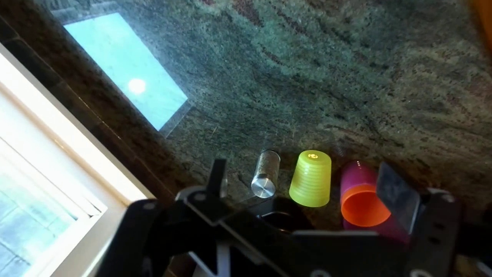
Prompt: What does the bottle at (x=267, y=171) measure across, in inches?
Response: Approximately 1.6 inches

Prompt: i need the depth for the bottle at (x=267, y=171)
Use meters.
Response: Approximately 0.495 meters

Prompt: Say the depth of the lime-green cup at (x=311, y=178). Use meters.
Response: Approximately 0.496 meters

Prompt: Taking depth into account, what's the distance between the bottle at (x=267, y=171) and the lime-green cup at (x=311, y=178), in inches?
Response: Approximately 3.1 inches

